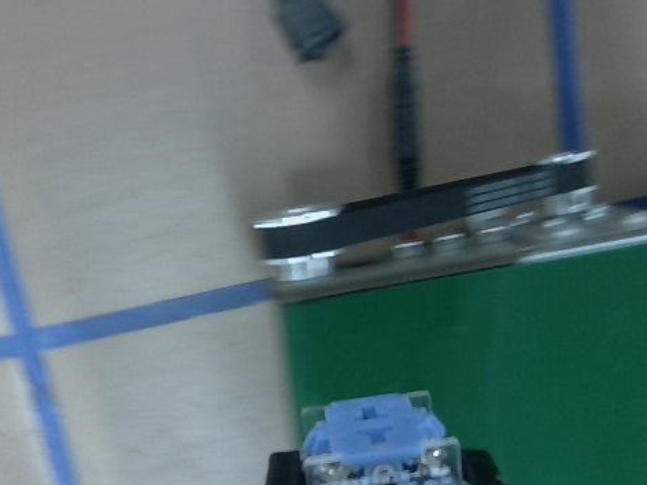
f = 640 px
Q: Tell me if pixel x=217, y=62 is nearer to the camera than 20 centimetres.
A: no
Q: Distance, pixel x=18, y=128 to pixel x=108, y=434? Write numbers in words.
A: thirteen centimetres
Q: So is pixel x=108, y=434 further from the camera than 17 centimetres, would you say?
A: yes
